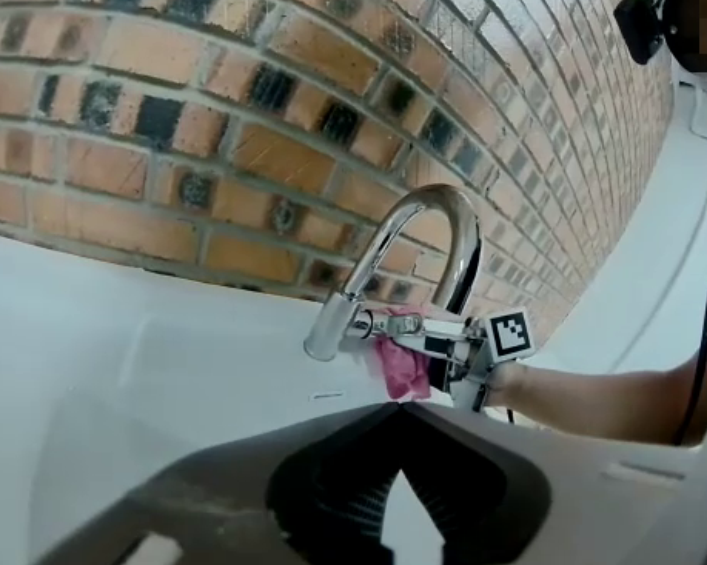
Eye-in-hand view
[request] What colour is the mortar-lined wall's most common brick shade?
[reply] The bricks are mostly an orange-brown colour.
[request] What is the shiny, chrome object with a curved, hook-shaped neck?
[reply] It is a faucet.
[request] I need to know which of the cloth at column 399, row 367 and the spot at column 467, row 297 is farther from the camera.
[reply] the cloth at column 399, row 367
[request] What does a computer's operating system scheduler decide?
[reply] It decides which process or thread runs on the processor and when.
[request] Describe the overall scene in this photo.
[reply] A chrome tap stands on a white surface in front of a patterned brick wall. A person's arm reaches in from the right, with a gripper device carrying a black-and-white square marker near a pink cloth by the tap. The dark jaws of another gripper fill the bottom of the view.
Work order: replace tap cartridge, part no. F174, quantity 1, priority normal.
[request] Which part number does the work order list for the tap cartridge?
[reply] The part number listed is F174.
